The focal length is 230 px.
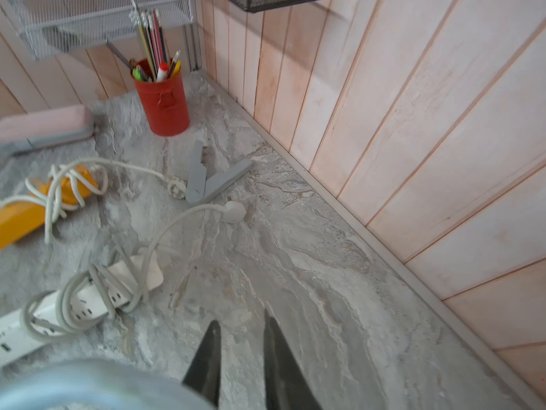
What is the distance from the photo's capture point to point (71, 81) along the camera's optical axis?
0.501 meters

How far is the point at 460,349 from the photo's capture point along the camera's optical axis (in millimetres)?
329

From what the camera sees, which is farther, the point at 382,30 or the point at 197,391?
the point at 382,30

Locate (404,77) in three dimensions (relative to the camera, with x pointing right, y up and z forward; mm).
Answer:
(157, 144, 298)

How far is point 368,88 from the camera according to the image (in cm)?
33.5

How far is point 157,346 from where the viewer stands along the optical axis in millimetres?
275

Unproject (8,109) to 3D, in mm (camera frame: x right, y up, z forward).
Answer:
(-620, 209, 456)

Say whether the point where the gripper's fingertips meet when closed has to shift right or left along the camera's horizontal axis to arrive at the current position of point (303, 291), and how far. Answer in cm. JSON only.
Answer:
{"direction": "right", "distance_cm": 5.3}

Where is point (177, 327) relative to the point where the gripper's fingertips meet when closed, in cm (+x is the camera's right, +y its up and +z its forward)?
(-11.5, -10.1, 19.4)

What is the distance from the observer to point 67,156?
411mm

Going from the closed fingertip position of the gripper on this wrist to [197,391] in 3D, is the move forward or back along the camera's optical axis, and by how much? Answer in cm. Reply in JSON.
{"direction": "back", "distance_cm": 3.7}

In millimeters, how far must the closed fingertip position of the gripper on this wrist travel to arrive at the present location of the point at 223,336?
232

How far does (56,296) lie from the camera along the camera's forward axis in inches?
9.02

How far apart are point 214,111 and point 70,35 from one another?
296mm

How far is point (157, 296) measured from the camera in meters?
0.304

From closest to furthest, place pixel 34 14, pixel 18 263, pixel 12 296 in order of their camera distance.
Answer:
pixel 12 296
pixel 18 263
pixel 34 14

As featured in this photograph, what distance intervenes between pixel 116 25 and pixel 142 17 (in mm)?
121

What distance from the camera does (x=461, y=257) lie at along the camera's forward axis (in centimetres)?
33.6

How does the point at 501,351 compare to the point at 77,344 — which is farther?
the point at 501,351

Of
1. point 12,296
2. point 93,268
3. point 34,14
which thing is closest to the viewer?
point 93,268

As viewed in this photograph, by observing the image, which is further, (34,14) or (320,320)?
(34,14)

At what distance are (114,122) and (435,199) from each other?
61.4cm

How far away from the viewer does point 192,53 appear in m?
0.608

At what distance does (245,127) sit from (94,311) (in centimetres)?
41.5

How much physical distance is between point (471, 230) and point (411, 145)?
11.9 centimetres

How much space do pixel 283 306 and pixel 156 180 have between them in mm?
303

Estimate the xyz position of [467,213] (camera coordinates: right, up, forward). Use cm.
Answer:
(23.3, -1.0, 31.1)
